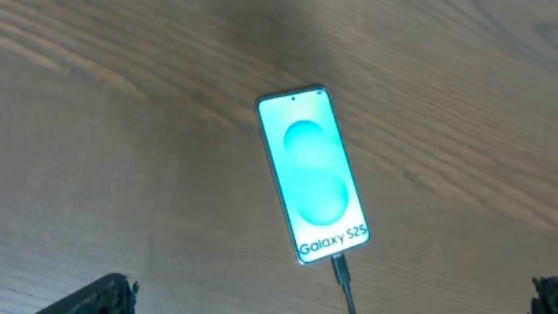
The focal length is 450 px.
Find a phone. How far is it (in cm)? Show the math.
Pixel: (316, 183)
Endpoints: (288, 93), (336, 253)
Size in the image = √((336 − 288)² + (253 − 93)²) = 167 px
Actual size ≈ 14.6 cm
Distance = focal length × actual size ÷ size in the image = 450 × 14.6 ÷ 167 = 39.3 cm
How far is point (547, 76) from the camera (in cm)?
54.5
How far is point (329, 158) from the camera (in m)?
0.396
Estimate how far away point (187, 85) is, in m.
0.370
